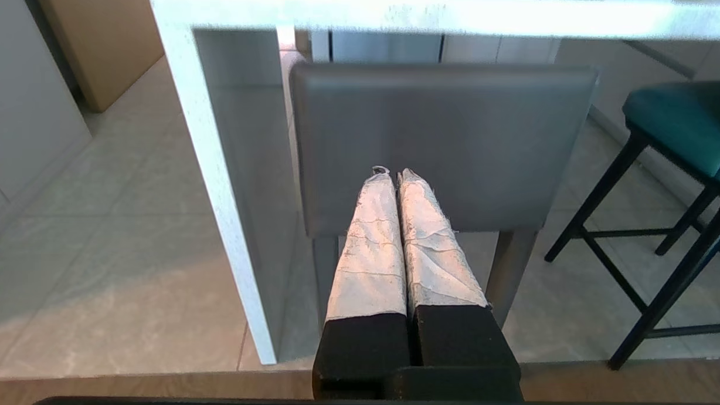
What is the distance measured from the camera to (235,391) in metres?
0.92

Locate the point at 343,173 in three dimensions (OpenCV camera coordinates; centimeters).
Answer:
(-2.1, -3.8, 50.2)

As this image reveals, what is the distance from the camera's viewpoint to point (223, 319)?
106.2 centimetres

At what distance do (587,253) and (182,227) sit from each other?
1.40 meters

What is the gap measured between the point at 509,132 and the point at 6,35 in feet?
5.74

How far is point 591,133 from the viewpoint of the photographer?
1894 millimetres

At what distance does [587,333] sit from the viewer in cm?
104.8

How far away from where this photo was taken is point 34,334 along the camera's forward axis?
1012mm

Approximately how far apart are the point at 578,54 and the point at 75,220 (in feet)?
8.14

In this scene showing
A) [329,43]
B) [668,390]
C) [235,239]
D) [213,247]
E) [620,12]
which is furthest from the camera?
[329,43]

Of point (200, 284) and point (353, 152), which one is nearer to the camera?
point (353, 152)

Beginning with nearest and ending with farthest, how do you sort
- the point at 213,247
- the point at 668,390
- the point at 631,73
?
the point at 668,390, the point at 213,247, the point at 631,73

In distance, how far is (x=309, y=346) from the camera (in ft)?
3.31

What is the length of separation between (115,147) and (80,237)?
59.3 centimetres

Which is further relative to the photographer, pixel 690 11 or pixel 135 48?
pixel 135 48

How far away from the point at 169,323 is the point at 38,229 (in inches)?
27.35

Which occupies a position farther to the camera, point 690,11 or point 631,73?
point 631,73

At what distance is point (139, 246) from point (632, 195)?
186.1 centimetres

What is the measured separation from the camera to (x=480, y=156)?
1.662ft

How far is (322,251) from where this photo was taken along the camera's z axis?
60.3cm

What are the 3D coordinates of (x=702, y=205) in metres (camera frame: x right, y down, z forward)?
(0.993, 0.008, 1.090)

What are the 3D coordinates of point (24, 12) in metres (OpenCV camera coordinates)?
(-1.247, -0.704, 1.413)

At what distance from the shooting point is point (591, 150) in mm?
1781
